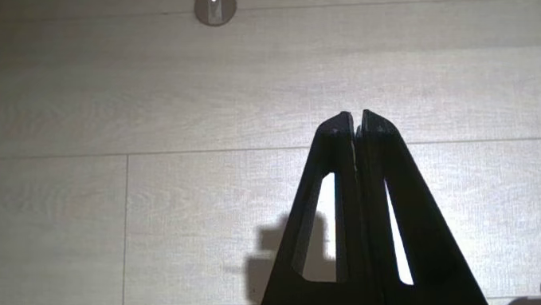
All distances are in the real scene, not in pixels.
Please estimate how far the spot at 187,239 lies from the spot at 270,142. Round it. Say it as you would aloud.
Answer:
sixteen centimetres
Tell me the distance between the camera and the spot at 429,33. Round it. Say it as you would aloud.
Answer:
sixty-eight centimetres
What's the camera's distance to the spot at 270,142? Round it. Say it as you would aloud.
Answer:
sixty-eight centimetres
How far into the scene is the spot at 314,21, counting from the camera? Round it. Say it as you would aloud.
Answer:
seventy centimetres
